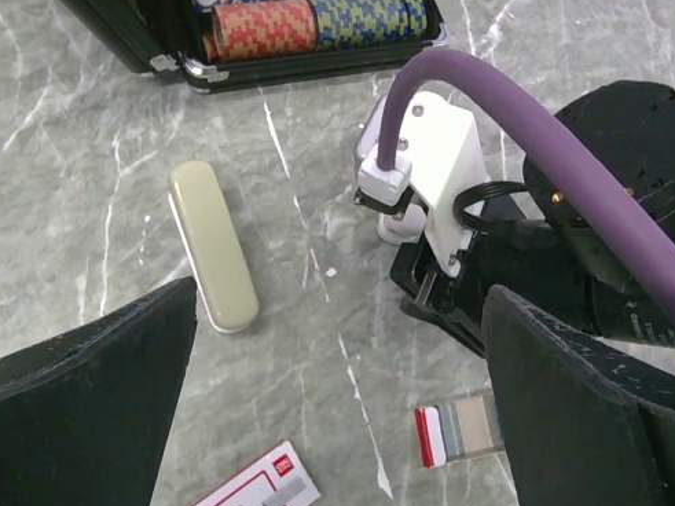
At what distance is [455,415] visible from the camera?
1.212ft

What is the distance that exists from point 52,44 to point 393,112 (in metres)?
0.316

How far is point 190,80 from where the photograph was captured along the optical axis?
0.368m

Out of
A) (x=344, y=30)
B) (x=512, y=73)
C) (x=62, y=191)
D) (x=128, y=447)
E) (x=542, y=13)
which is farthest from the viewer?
(x=542, y=13)

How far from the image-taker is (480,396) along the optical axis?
0.377 metres

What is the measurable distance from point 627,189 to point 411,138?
3.87 inches

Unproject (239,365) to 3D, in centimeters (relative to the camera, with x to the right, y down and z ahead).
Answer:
(-6.2, 7.1, 34.8)

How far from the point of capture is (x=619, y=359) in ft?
0.298

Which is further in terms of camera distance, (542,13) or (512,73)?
(542,13)

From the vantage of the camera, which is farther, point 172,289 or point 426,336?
point 426,336

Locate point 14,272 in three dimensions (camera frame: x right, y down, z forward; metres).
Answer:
(-0.195, 0.012, 0.331)

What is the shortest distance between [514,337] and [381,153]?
4.15 inches

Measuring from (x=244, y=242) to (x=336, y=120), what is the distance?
12.3cm

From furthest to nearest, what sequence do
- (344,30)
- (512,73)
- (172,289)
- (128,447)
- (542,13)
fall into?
(542,13), (512,73), (344,30), (172,289), (128,447)

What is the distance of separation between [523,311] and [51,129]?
1.143ft

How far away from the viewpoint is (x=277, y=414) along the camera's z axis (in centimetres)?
34.5

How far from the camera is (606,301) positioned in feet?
0.725

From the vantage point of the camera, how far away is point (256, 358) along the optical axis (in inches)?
13.84

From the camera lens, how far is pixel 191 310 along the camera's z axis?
149 millimetres

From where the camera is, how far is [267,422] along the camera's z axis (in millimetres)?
342

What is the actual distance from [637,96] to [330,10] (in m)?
0.271

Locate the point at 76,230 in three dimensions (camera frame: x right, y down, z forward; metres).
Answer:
(-0.166, -0.015, 0.347)

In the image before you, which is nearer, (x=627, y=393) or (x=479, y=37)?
(x=627, y=393)
